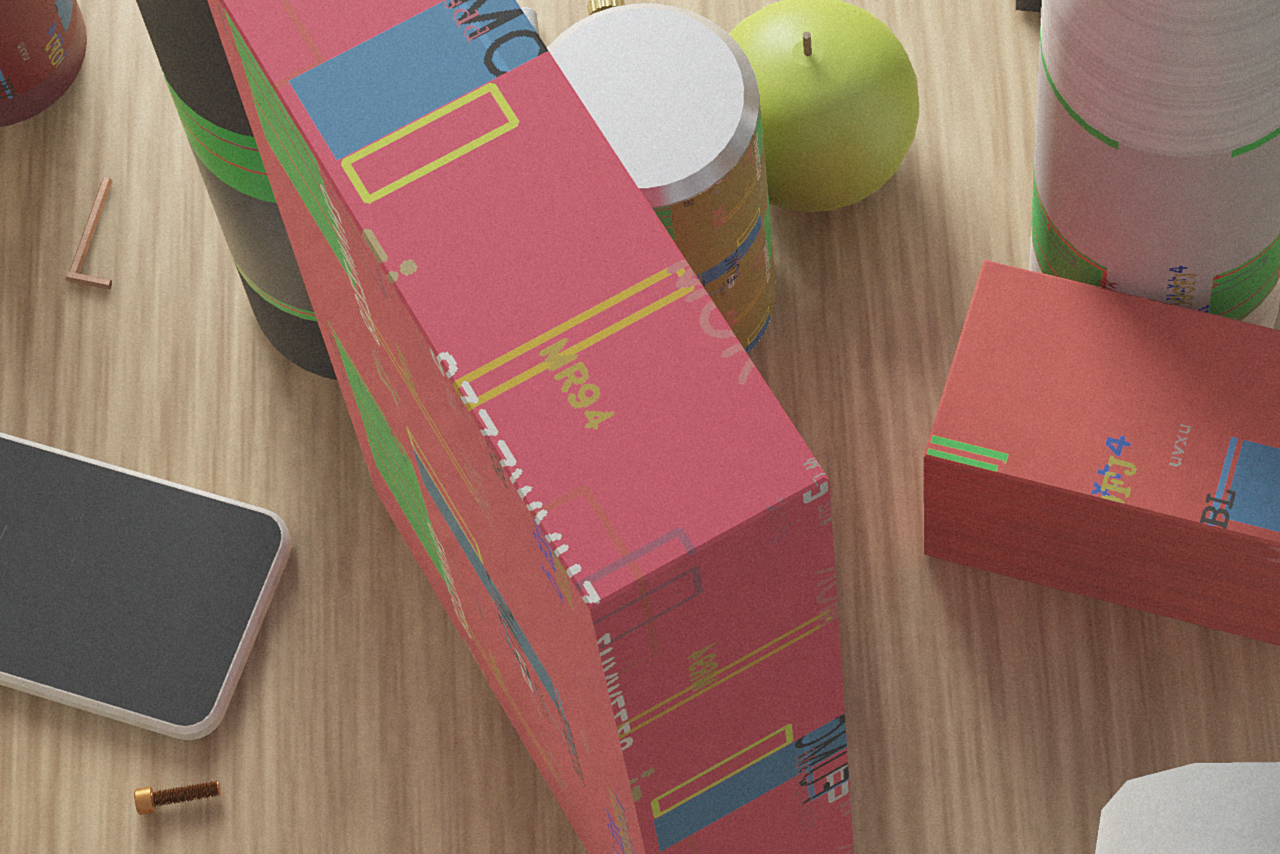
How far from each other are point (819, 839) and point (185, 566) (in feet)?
0.764

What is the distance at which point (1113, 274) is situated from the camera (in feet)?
3.351

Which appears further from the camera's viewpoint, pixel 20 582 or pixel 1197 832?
pixel 20 582

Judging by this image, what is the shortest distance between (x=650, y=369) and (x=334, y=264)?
0.132m

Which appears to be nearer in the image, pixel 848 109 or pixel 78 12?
pixel 848 109

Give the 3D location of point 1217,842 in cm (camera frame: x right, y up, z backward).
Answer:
(7.6, -5.5, -47.6)

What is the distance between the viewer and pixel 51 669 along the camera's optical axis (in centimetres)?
106.8

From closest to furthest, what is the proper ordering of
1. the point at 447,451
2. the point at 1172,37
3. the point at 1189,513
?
the point at 447,451 → the point at 1172,37 → the point at 1189,513

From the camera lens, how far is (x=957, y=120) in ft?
3.721

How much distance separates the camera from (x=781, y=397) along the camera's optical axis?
3.601 ft

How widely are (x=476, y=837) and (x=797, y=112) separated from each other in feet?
0.767

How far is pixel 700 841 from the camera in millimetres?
904

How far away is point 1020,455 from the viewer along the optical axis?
1.006 m

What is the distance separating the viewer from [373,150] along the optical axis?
0.798 m

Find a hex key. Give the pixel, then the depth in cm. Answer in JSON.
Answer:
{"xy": [87, 239], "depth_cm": 113.6}

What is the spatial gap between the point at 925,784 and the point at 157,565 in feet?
0.780

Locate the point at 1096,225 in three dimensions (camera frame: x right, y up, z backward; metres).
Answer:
(0.127, 0.056, -1.002)

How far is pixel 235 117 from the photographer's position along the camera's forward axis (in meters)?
0.969
